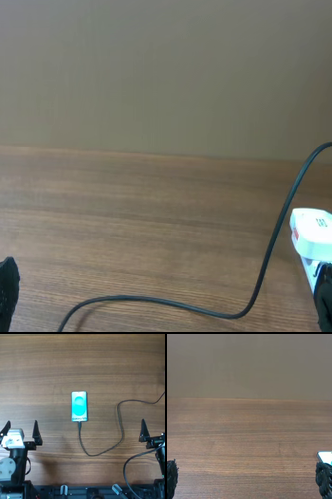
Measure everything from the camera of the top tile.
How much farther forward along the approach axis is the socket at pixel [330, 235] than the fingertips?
196 millimeters

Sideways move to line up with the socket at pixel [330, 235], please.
right 173 millimeters

